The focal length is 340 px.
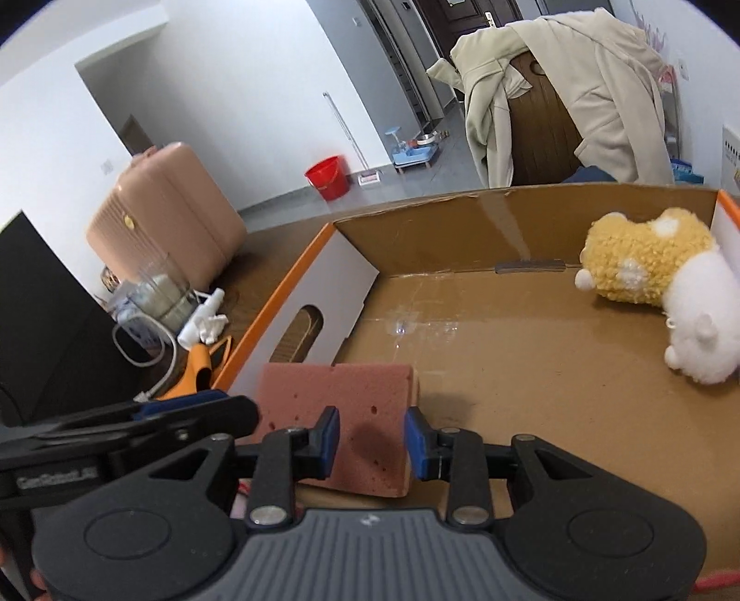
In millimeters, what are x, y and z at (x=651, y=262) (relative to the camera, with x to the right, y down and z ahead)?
(164, -42, 149)

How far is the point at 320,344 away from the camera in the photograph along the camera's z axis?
26.6 centimetres

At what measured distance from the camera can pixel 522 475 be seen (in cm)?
7.2

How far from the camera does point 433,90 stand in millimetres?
3098

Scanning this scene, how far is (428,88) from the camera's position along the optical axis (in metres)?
3.053

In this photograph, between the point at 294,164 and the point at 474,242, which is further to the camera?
the point at 294,164

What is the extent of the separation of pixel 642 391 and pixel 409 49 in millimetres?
4019

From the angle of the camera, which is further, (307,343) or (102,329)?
(102,329)

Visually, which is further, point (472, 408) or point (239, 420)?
point (472, 408)

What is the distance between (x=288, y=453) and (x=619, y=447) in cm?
16.3

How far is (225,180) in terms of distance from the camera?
10.804 feet

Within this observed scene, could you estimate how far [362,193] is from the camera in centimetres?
253.6

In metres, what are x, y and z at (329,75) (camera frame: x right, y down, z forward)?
(-0.314, -1.916, 2.007)

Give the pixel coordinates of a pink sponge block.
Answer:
[342,416]

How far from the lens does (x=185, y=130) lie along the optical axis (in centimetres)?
284.7

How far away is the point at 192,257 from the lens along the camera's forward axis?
1.465 ft

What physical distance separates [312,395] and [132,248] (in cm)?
45.1

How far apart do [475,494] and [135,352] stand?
1.793 ft
